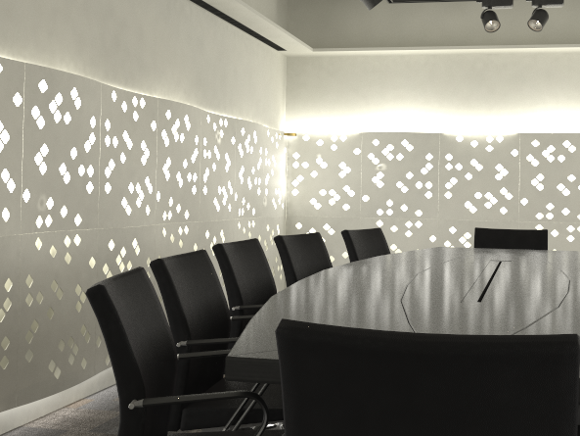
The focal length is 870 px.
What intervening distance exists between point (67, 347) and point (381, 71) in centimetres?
381

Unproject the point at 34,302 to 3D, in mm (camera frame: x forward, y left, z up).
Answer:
(3477, 993, -326)

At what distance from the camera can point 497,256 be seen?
4.03m

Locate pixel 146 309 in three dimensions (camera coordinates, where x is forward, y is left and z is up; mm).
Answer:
(1961, 317, -201)

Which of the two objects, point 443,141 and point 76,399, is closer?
point 76,399

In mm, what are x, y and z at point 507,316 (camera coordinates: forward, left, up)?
(1997, -504, -229)

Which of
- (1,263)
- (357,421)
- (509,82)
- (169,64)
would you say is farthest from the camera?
(509,82)

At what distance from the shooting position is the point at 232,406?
229 centimetres

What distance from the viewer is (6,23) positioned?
3.32 metres

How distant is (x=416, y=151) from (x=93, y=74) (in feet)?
10.3

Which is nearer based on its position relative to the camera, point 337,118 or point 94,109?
point 94,109

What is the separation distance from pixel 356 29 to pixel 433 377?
19.2 feet

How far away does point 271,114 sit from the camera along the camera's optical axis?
21.5ft

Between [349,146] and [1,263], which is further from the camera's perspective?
[349,146]

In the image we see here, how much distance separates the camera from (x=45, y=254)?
356cm

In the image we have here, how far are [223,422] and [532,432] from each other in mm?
1244

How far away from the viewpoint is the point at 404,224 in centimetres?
656

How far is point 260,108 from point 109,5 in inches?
91.5

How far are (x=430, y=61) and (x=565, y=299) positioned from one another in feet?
14.7

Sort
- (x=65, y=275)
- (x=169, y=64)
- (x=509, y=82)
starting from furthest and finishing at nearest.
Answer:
(x=509, y=82) > (x=169, y=64) > (x=65, y=275)

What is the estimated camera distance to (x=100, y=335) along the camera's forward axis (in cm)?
400

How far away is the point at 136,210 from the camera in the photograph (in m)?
4.26

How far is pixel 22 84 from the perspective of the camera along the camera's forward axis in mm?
3334
